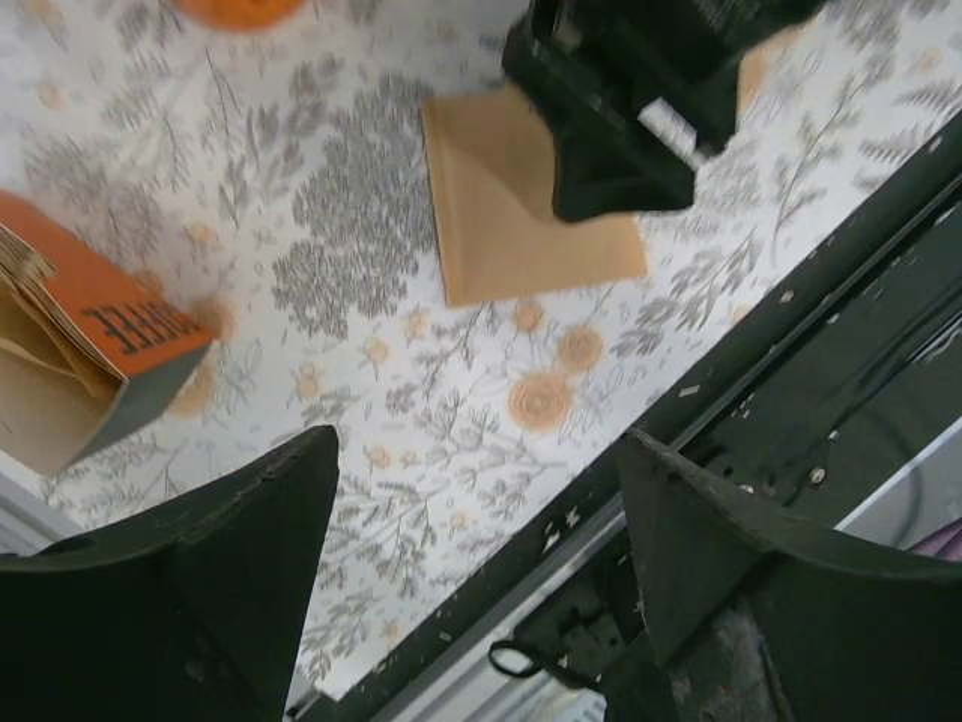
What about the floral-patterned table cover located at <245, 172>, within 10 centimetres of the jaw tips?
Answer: no
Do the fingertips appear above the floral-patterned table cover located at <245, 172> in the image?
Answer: no
